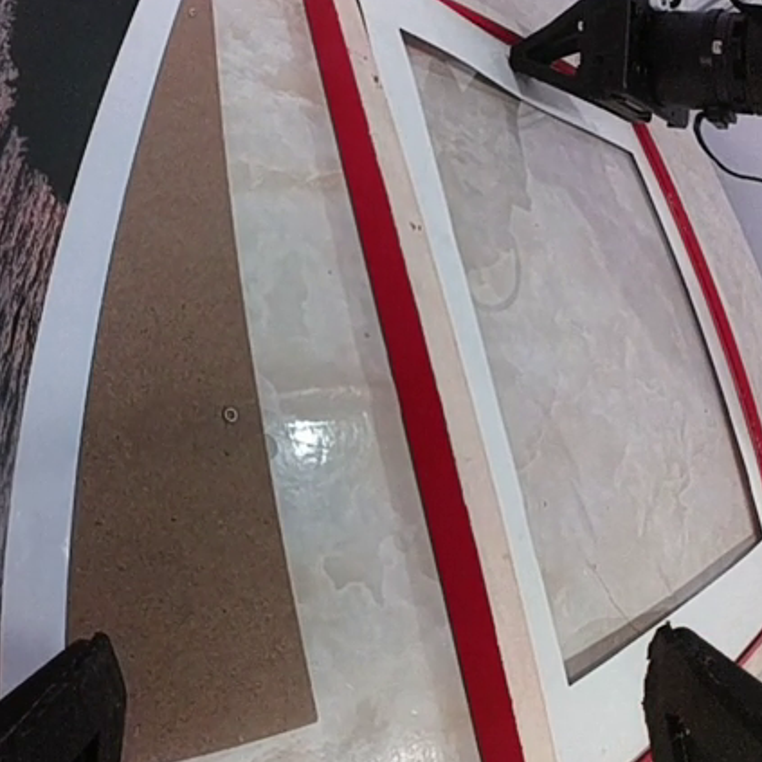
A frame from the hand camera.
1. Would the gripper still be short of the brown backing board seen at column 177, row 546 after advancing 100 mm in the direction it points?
No
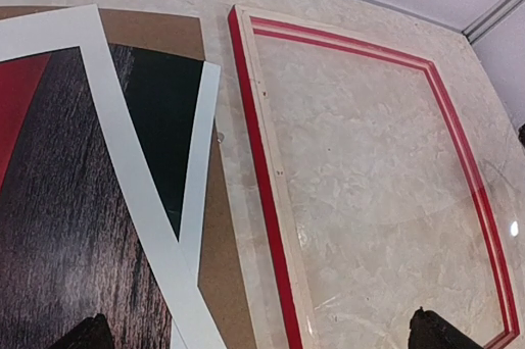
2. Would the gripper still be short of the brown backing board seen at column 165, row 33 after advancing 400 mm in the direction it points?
No
